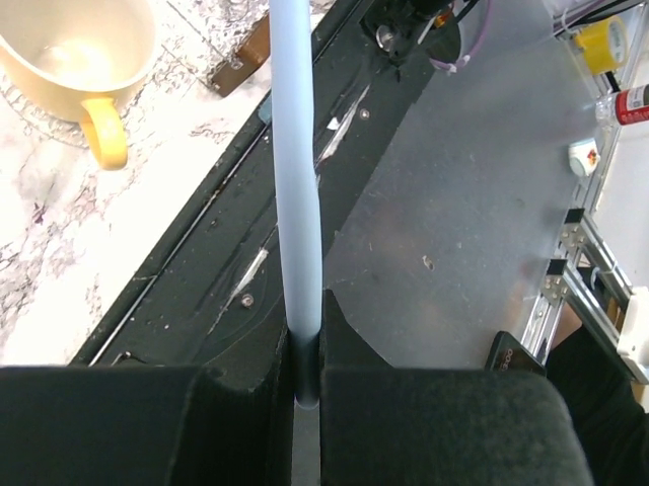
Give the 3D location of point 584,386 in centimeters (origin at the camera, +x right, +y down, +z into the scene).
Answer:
(58.3, 31.5, 89.3)

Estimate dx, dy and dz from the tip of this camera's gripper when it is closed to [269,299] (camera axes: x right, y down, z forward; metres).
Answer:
(-0.049, 0.030, 0.227)

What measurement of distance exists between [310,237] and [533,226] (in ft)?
2.142

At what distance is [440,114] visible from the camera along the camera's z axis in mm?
517

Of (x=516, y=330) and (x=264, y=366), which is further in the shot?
(x=516, y=330)

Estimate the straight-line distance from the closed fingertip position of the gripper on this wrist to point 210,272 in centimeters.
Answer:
22.0

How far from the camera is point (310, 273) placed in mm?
93

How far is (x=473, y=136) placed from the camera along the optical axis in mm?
555

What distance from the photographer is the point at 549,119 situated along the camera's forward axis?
0.672 m

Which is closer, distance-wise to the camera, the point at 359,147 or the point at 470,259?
the point at 359,147

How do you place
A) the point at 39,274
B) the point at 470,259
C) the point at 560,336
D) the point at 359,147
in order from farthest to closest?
1. the point at 560,336
2. the point at 470,259
3. the point at 359,147
4. the point at 39,274

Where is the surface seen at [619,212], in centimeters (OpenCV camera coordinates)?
(173.9, -21.4, 234.6)

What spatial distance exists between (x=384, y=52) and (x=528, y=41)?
33.5 cm

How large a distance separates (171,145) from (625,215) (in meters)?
2.725

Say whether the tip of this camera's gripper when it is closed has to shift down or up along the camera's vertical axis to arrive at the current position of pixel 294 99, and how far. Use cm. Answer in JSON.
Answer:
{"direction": "up", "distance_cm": 4.8}

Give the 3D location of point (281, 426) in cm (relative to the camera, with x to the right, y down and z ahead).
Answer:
(-0.9, 3.6, 8.0)

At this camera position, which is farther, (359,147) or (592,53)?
(592,53)

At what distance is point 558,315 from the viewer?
689 millimetres

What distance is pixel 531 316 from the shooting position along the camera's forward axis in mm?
640

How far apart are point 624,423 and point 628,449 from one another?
49 millimetres

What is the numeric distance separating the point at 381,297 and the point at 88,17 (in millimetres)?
361

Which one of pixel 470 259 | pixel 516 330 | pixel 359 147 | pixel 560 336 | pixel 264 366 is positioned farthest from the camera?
pixel 560 336

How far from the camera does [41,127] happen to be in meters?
0.278

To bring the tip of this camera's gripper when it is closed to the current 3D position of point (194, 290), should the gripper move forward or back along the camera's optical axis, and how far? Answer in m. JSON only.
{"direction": "forward", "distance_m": 0.190}

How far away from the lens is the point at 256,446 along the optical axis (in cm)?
5.7

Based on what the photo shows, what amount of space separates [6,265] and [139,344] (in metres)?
0.106

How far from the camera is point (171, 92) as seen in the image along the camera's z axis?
0.329 metres
